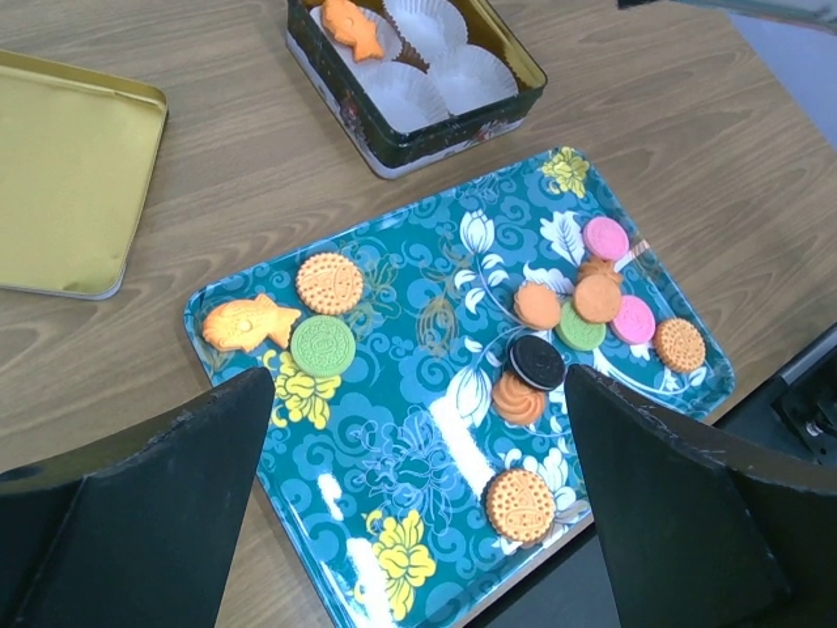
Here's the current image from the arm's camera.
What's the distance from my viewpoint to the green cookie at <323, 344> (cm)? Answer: 34.8 cm
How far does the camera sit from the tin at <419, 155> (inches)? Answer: 16.0 in
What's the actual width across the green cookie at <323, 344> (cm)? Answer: 4.5 cm
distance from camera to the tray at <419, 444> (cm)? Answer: 35.0 cm
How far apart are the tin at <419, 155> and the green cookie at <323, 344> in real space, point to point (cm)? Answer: 17.2 cm
